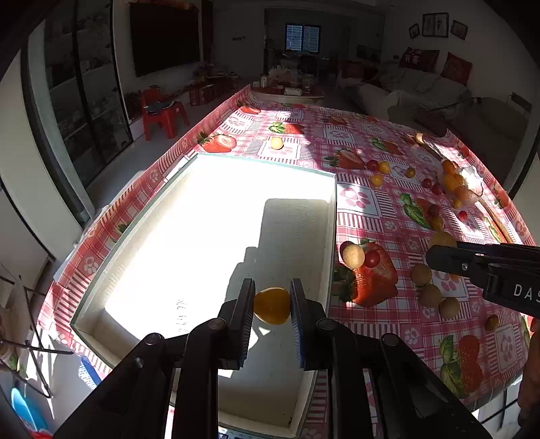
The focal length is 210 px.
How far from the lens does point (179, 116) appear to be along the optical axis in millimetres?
1799

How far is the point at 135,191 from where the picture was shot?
0.22 metres

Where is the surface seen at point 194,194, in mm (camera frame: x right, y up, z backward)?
(-108, 51, -271)

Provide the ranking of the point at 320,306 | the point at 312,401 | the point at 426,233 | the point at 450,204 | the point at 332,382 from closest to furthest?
1. the point at 332,382
2. the point at 320,306
3. the point at 312,401
4. the point at 426,233
5. the point at 450,204

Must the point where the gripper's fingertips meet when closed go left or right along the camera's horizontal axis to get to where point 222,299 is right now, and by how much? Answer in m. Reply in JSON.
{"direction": "left", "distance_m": 0.044}

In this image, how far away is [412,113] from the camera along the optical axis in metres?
1.04

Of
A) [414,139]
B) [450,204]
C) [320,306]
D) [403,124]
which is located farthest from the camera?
[403,124]

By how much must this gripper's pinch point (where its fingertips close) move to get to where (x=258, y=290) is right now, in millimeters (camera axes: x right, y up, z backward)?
(-13, -19, -53)

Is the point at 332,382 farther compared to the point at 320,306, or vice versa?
the point at 320,306

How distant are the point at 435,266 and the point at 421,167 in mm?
373

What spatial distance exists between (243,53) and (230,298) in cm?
509.2

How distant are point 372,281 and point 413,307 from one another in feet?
0.19

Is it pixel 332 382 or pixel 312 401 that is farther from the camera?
pixel 312 401

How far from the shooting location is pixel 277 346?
0.15 metres

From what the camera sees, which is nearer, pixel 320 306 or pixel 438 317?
pixel 320 306

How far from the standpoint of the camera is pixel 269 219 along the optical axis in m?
0.24

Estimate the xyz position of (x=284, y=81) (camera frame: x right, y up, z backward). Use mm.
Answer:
(119, 1408, -1603)

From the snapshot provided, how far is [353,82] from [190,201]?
3251 mm

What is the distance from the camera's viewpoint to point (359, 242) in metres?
0.23

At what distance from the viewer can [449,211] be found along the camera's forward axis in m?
0.28

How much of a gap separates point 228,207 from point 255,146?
0.19 metres

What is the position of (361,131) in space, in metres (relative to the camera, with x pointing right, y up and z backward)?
(0.242, 0.268, -0.480)

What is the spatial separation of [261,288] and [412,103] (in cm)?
175.2

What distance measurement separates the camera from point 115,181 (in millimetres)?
1237

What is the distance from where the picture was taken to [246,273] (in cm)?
19.5

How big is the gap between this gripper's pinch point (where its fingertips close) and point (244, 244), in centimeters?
9.4

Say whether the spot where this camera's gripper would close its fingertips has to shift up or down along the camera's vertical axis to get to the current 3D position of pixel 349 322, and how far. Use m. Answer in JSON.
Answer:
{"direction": "down", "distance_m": 0.048}
